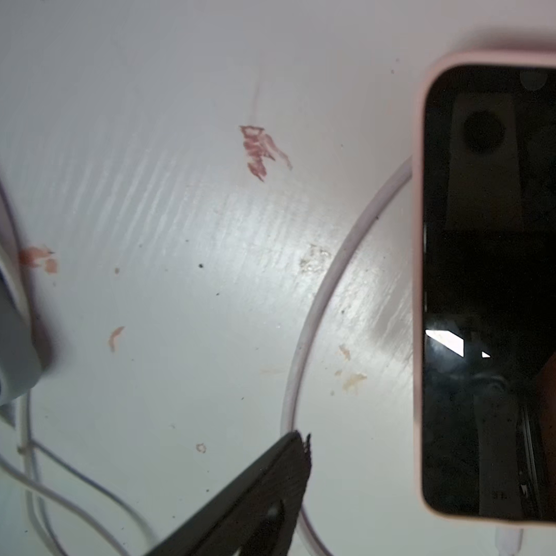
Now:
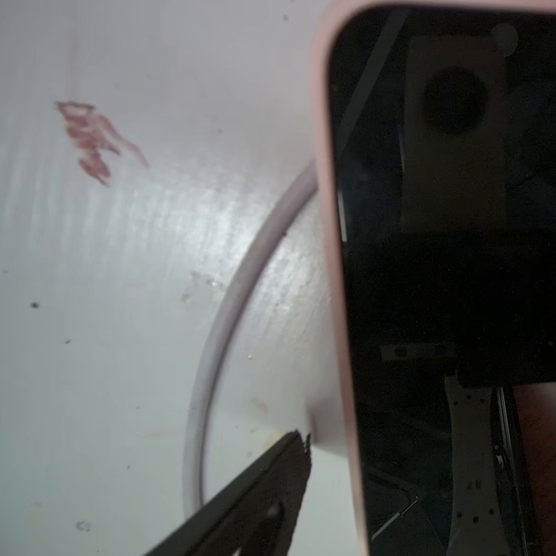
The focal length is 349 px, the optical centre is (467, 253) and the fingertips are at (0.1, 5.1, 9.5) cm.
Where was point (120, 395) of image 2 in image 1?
[247, 337]
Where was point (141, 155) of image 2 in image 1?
[288, 161]
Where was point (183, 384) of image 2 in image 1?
[293, 330]
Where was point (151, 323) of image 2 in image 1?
[277, 281]
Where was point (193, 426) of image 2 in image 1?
[296, 363]
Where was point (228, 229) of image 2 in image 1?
[339, 213]
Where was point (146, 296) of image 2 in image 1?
[276, 260]
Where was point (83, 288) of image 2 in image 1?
[235, 254]
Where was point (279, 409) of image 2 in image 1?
[358, 355]
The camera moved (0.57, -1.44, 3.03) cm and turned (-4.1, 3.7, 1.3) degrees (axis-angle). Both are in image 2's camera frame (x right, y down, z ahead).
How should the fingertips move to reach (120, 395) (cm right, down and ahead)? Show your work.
In image 1: (247, 337)
Lens distortion: small
With the camera's turn undone = (247, 337) rotated by (4.1, -3.7, -1.3) degrees = (220, 319)
Parallax in x = 220 - 120 = 100 px
Pixels from centre = 220 - 467 = -247 px
Depth = (focal length * move right - pixels from centre * move ahead) / parallax = (349 * 0.57 - (-247) * 3.03) / 100 = (198.93 - (-748.41)) / 100 = 947.34 / 100 = 9.5 cm
Right of the camera: about -9.5 cm
Down from the camera: about 3.6 cm
Offset = (right, down, depth) - fingertips = (-9.5, 3.6, 9.5) - (0.1, 5.1, 9.5) = (-9.6, -1.5, 0.0) cm
Would closing now pinch that exact spot? no
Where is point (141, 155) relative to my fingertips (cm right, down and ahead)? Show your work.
In image 1: (288, 161)
Lens distortion: small
With the camera's turn undone = (288, 161) rotated by (4.1, -3.7, -1.3) degrees = (252, 134)
Parallax in x = 252 - 141 = 111 px
Pixels from centre = 252 - 467 = -215 px
Depth = (focal length * move right - pixels from centre * move ahead) / parallax = (349 * 0.57 - (-215) * 3.03) / 111 = (198.93 - (-651.45)) / 111 = 850.38 / 111 = 7.7 cm
Right of the camera: about -7.2 cm
Down from the camera: about -2.0 cm
Offset = (right, down, depth) - fingertips = (-7.2, -2.0, 7.7) - (0.1, 5.1, 9.5) = (-7.3, -7.1, -1.8) cm
Would closing now pinch that exact spot? no
